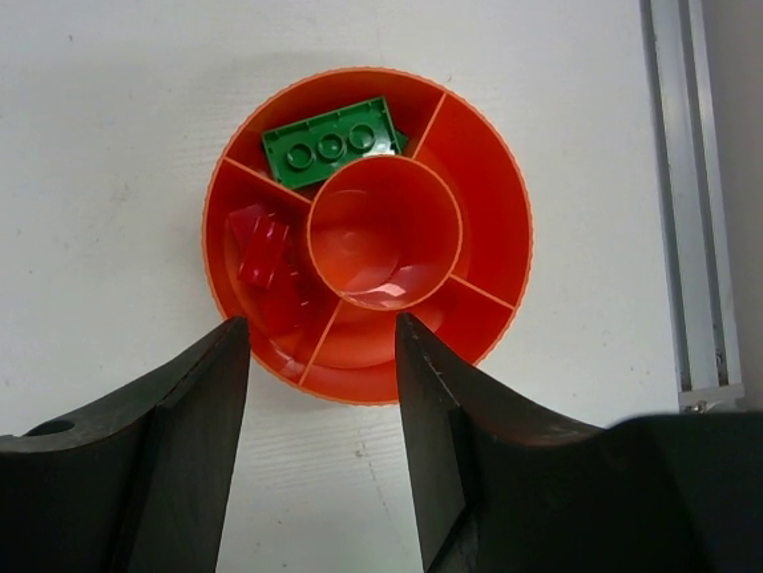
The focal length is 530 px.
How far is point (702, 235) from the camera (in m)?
0.377
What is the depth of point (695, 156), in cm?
37.7
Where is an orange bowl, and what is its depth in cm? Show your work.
Location: (422, 233)
Endpoints: (217, 302), (514, 162)
Span in pixels = sqrt((514 - 217)^2 + (302 - 162)^2) = 328 px
Physical span: about 14.6 cm
Depth = focal length * physical span / span in pixels = 530 * 14.6 / 328 = 23.6 cm
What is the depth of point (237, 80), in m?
0.317
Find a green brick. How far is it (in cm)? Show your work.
Location: (309, 148)
Endpoints: (270, 163), (392, 125)
Span in pixels = sqrt((392 - 270)^2 + (163 - 125)^2) = 128 px
Physical span: about 6.3 cm
Depth = focal length * physical span / span in pixels = 530 * 6.3 / 128 = 26.1 cm
